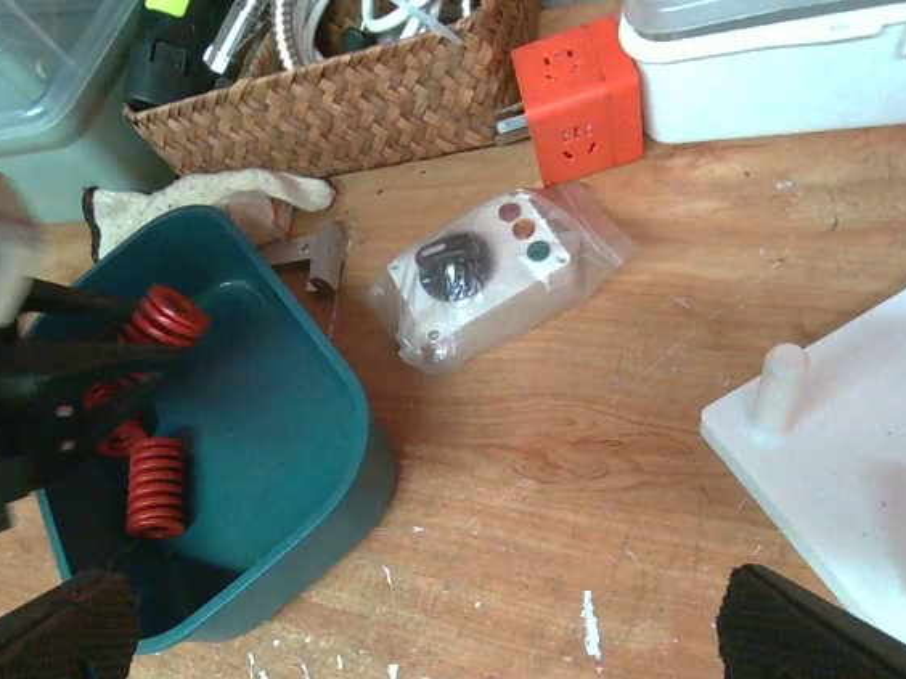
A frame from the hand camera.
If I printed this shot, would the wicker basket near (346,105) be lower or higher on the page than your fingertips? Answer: higher
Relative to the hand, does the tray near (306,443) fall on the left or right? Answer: left
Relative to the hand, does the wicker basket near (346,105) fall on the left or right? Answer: left
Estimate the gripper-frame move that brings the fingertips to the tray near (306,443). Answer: 69 mm left, 115 mm down, 224 mm forward
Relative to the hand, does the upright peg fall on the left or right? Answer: right
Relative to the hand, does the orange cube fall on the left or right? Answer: right
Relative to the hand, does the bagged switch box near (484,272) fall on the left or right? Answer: right
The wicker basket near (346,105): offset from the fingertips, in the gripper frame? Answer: 53 mm left, 53 mm up, 343 mm forward
